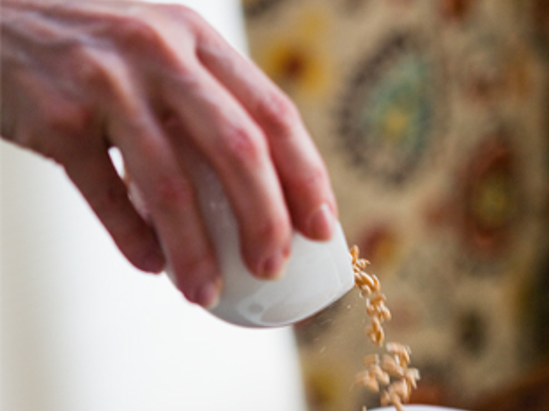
Planning a pinch grasp on the small white cup at (x=284, y=293): how wide is it? [m] About 0.063 m across.
